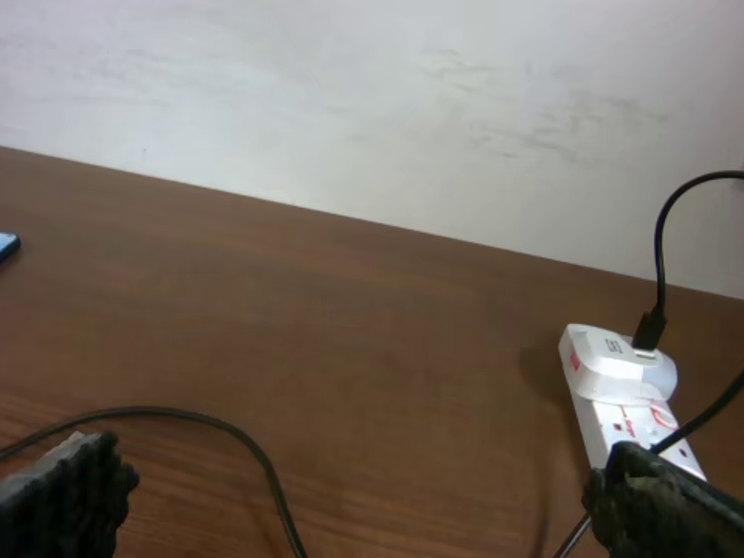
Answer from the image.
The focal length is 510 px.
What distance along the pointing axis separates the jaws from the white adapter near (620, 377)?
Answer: 21.0 centimeters
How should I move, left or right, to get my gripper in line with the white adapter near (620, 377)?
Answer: right
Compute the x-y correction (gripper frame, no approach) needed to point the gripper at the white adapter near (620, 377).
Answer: right by 17.1 centimeters; down by 13.1 centimeters
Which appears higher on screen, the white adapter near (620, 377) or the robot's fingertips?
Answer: the white adapter near (620, 377)
